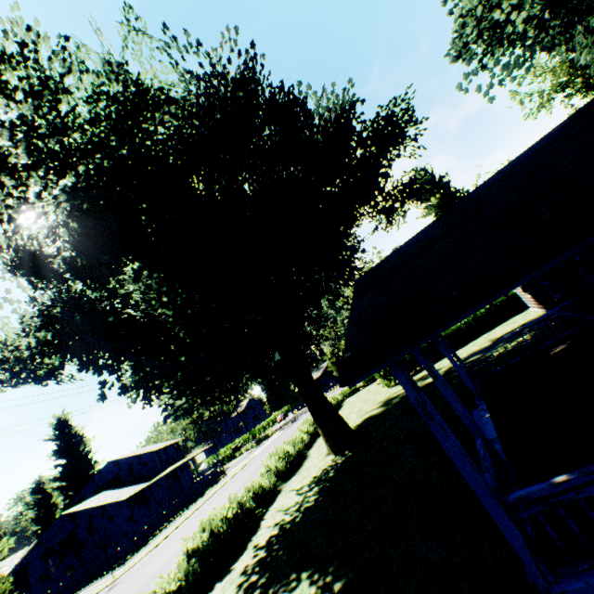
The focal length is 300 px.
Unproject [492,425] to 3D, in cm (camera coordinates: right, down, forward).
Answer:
(550, 362, 837)

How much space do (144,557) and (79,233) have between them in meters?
24.4

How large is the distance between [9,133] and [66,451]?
222 feet

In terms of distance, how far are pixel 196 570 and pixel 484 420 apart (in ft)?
36.8

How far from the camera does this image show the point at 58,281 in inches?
425

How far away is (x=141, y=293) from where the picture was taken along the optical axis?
49.0 ft

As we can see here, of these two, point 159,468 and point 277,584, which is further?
point 159,468

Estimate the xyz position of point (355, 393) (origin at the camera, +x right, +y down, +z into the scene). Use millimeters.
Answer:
(7237, 11795, 36469)

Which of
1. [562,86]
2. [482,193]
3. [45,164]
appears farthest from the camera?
[562,86]

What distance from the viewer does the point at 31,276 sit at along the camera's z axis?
10711 millimetres

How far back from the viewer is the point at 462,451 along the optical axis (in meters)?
4.21

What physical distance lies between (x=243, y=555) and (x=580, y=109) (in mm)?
17306

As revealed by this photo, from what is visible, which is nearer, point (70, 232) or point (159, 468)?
point (70, 232)

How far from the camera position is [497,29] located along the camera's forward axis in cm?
1405

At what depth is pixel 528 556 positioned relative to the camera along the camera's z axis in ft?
12.7

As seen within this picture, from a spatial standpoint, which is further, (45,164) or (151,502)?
(151,502)

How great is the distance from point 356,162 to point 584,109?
13.4m

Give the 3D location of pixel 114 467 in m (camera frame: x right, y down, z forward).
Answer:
(-26.00, 24.28, 42.34)

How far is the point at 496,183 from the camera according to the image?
7391 millimetres

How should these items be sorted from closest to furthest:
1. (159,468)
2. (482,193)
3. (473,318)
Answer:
(482,193) < (473,318) < (159,468)

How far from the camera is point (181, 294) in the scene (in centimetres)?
959

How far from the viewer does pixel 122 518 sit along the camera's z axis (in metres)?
32.0

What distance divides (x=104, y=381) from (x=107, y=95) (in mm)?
10848
